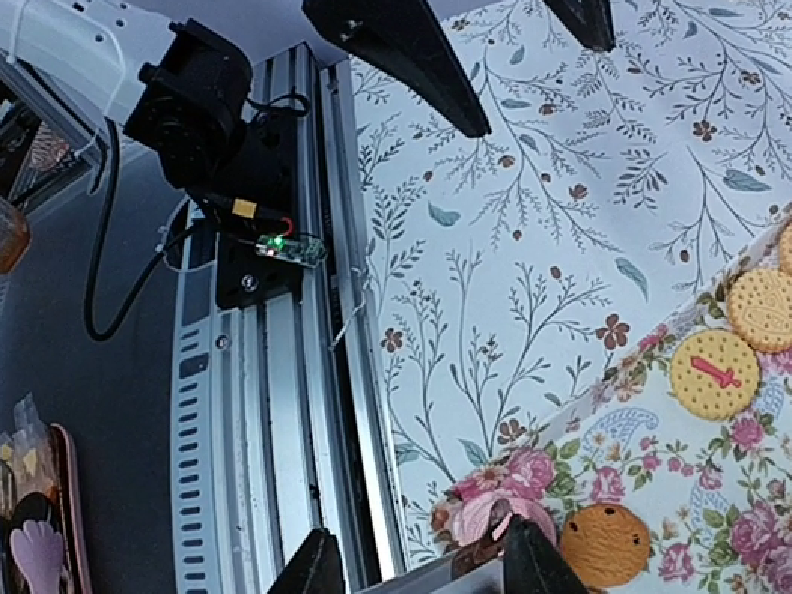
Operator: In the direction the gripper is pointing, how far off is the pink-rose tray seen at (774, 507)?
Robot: 61 millimeters more.
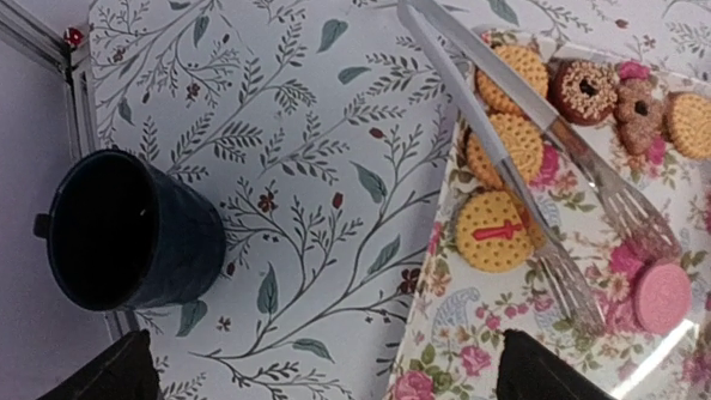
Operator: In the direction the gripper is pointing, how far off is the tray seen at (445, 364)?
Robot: 74 millimeters more.
